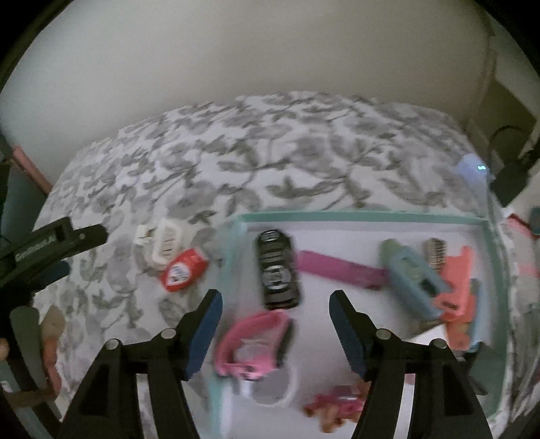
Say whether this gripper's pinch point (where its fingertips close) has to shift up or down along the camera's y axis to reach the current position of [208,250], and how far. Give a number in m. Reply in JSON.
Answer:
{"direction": "up", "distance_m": 0.024}

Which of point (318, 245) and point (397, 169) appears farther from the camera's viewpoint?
point (397, 169)

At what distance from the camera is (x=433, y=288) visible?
0.13 m

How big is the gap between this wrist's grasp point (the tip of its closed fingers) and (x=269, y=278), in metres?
0.03

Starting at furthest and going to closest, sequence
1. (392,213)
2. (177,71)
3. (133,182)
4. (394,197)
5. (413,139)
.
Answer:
(177,71) > (133,182) > (413,139) > (394,197) > (392,213)

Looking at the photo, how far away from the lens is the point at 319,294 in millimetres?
174

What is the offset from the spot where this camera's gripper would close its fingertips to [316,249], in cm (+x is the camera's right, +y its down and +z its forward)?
(3.8, -2.6, 6.3)

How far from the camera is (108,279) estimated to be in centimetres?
21.5

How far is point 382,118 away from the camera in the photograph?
281 millimetres

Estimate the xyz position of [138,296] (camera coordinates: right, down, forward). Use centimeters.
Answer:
(-15.8, 6.9, 19.9)

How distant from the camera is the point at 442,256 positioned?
6.05 inches

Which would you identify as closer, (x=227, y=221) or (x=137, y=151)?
(x=227, y=221)

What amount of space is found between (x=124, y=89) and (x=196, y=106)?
0.27 meters

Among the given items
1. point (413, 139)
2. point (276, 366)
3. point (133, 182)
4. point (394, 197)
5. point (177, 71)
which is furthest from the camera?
point (177, 71)

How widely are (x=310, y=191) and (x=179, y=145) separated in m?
0.25

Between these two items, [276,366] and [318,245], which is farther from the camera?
[318,245]

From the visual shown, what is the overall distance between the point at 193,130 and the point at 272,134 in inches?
6.38

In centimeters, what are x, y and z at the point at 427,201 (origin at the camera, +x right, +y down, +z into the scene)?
(18.9, -4.5, 20.2)

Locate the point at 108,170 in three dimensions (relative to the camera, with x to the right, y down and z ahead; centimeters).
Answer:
(-37.4, -15.3, 34.2)

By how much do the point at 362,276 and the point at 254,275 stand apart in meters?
0.10

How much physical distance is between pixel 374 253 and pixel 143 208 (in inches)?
11.87

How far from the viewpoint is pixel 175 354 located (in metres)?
0.07

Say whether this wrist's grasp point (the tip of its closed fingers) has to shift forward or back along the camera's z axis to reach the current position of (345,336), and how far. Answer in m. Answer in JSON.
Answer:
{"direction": "back", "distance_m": 0.045}

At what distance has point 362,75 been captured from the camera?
0.31 meters

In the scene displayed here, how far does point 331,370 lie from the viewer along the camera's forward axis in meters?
0.14

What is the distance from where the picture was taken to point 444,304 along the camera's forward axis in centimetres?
11.6

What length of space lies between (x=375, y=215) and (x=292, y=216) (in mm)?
78
